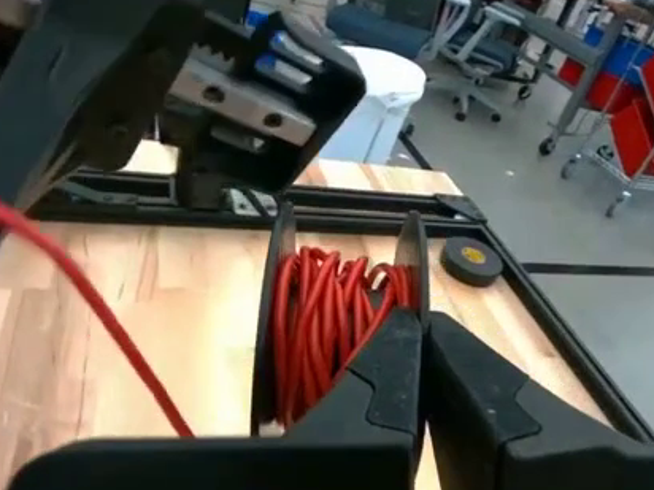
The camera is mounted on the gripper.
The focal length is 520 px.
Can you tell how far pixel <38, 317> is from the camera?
About 42.7 cm
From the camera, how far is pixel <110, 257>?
About 49.9 cm
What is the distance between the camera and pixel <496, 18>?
About 322.6 cm
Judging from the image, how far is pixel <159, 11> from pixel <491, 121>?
About 377.9 cm
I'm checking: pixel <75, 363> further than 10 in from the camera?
Yes
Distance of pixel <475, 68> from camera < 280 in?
Yes
